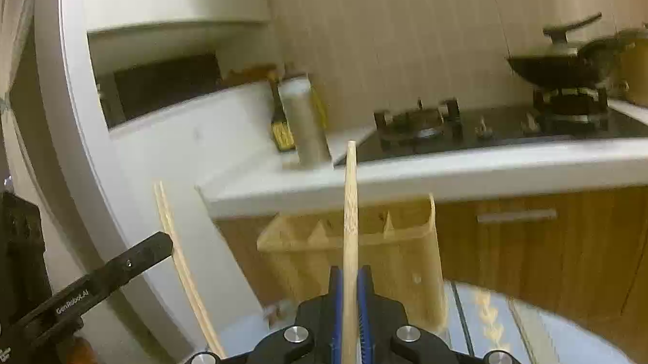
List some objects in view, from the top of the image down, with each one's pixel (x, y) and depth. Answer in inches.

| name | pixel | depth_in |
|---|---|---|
| black wok | [563, 64] | 17.9 |
| cylindrical container | [310, 140] | 24.9 |
| beige plastic utensil holder | [398, 240] | 10.1 |

